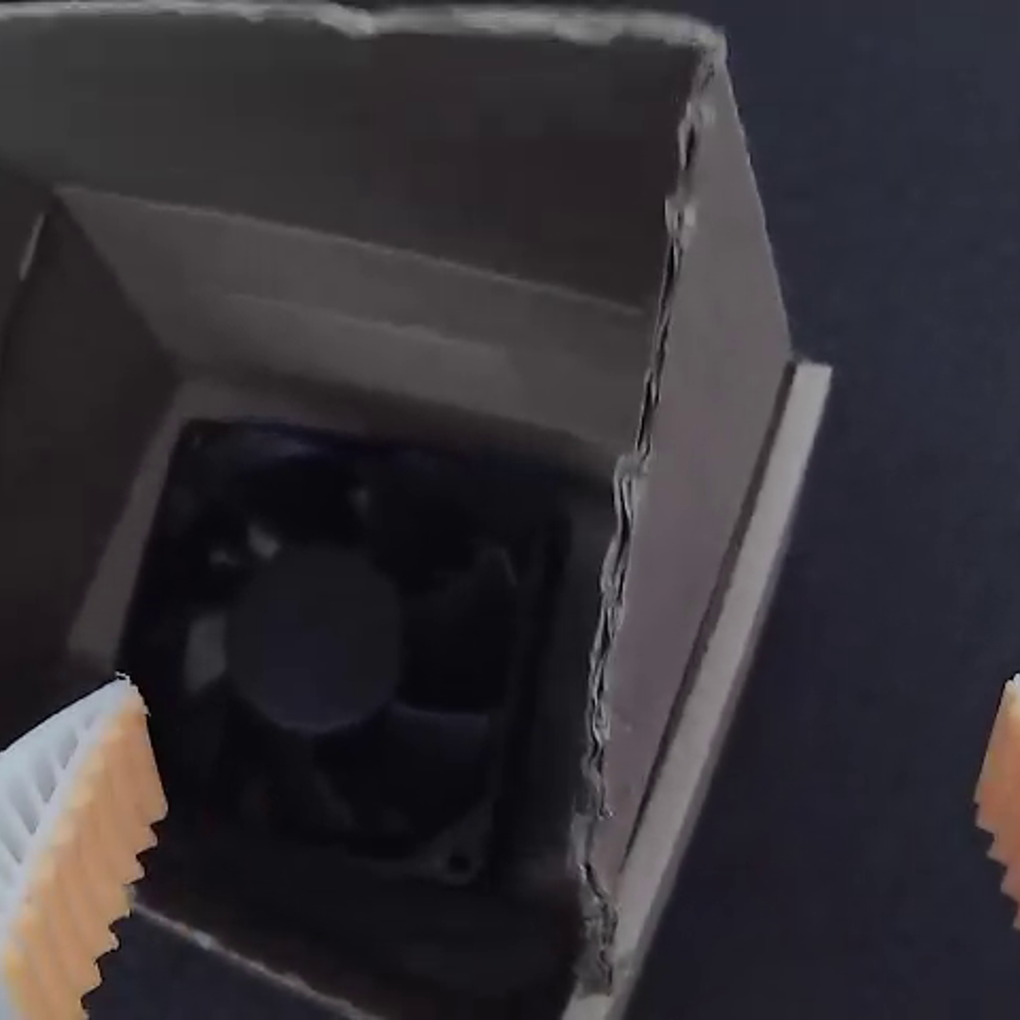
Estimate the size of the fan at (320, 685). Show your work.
Real size ≈ 9.5 cm
Endpoints: (282, 835), (382, 446)
Size in the image = sqrt((382 - 282)^2 + (835 - 446)^2) = 402 px
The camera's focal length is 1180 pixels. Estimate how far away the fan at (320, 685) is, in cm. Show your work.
Distance from the camera = focal length * real size / size in the image = 1180 * 9.5 / 402 = 27.9 cm
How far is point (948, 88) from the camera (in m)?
0.336
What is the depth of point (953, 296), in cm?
30.6
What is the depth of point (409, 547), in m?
0.275
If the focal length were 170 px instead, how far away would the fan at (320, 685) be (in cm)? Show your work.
Distance from the camera = focal length * real size / size in the image = 170 * 9.5 / 402 = 4.0 cm
